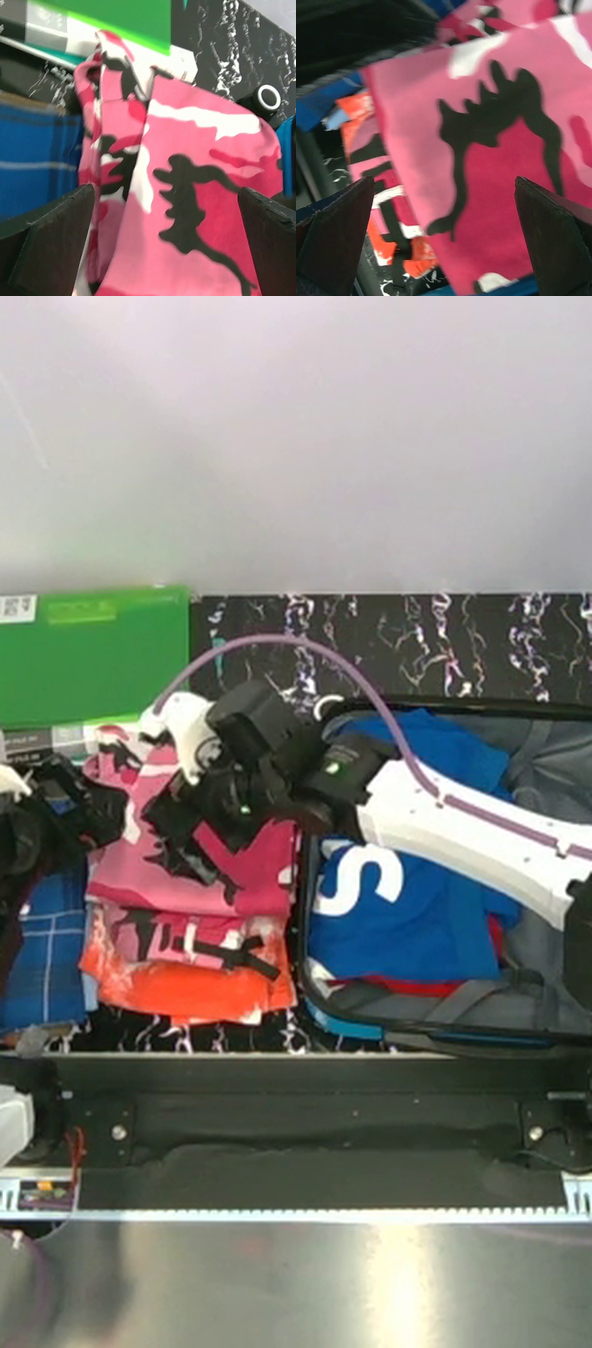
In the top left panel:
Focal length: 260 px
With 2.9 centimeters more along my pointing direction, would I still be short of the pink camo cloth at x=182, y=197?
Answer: yes
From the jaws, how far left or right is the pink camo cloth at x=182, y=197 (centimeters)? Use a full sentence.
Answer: The off-center distance of the pink camo cloth at x=182, y=197 from the gripper centerline is 1.4 centimeters to the right.
